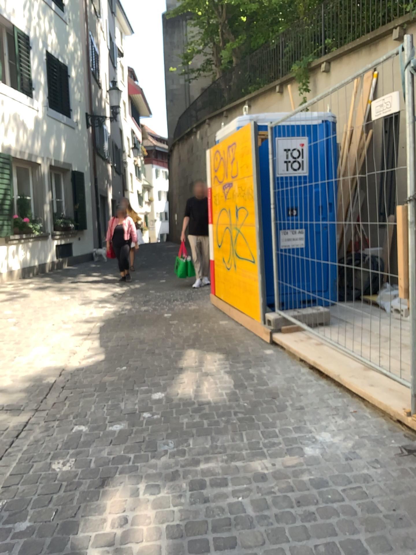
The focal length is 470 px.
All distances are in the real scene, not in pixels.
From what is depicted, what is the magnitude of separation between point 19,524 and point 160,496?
0.62m

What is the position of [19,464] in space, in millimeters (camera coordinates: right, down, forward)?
(-1038, 1030, 2564)

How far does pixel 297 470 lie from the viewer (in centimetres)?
234

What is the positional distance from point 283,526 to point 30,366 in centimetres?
298

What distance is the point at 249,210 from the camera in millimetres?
4879

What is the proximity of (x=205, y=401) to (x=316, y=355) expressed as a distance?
1029mm

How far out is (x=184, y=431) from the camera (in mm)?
2834

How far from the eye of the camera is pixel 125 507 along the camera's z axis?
2.12m

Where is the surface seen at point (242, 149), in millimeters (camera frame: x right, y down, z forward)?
(343, -1282, 4750)

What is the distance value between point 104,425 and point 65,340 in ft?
7.24

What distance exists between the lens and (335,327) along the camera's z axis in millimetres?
4348

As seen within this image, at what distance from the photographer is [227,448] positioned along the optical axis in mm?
2592

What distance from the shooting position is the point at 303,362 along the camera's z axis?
3.91 metres

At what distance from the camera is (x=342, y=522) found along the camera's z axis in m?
1.94

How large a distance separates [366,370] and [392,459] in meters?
0.87

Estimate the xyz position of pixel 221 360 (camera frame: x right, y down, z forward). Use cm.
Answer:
(11, 74, 414)

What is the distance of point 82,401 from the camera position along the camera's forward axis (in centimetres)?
338
